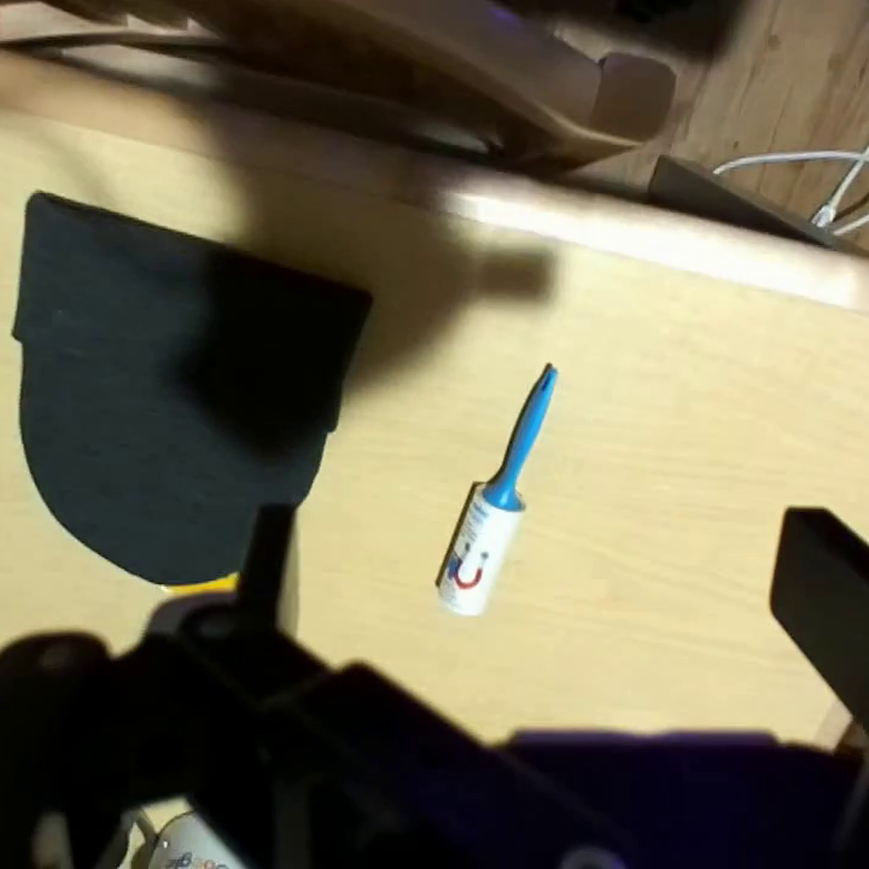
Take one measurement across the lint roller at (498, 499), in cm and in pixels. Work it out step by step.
Physical size ~ 16.1 cm
Edges: (455, 611), (550, 365)
Apparent size = sqrt((550 - 455)**2 + (611 - 365)**2) = 264 px
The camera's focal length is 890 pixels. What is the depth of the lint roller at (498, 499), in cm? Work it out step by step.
Depth = focal length * physical size / apparent size = 890 * 16.1 / 264 = 54.3 cm
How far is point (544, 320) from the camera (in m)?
0.503
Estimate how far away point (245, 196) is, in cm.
48.8
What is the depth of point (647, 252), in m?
0.483
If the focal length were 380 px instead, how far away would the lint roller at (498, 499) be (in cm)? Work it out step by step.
Depth = focal length * physical size / apparent size = 380 * 16.1 / 264 = 23.2 cm
